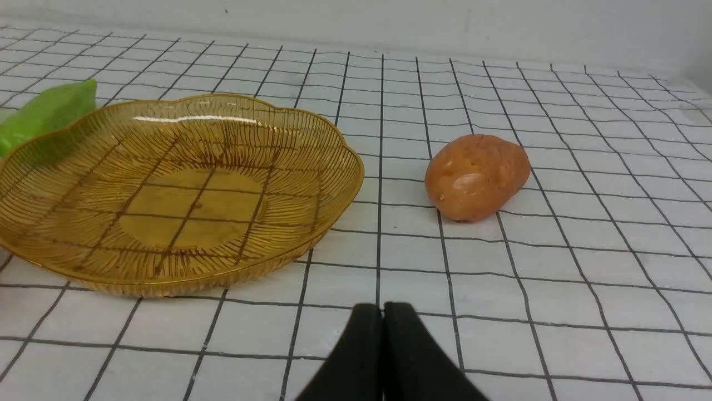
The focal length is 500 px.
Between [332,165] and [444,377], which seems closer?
[444,377]

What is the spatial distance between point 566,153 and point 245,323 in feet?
1.180

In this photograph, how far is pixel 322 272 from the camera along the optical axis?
0.345 meters

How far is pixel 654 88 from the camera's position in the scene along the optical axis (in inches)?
26.05

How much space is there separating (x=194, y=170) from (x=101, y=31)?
399mm

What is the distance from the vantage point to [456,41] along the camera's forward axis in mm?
705

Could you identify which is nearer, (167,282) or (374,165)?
(167,282)

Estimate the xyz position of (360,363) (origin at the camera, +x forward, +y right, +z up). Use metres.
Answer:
(0.087, -0.001, -0.027)

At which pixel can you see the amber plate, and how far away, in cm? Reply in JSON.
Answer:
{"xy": [233, 268], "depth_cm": 28.8}

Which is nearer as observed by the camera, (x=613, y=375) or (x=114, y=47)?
(x=613, y=375)

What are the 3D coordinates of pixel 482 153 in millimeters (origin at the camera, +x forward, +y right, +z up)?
(374, 86, 41)

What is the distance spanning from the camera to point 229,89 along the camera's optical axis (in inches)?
22.49

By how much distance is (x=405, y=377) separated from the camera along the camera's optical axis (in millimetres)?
84

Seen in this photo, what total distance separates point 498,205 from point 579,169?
0.459 ft

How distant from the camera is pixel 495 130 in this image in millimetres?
537

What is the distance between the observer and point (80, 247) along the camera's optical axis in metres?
0.344

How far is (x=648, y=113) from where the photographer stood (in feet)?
1.956

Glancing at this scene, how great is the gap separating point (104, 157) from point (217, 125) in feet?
0.307
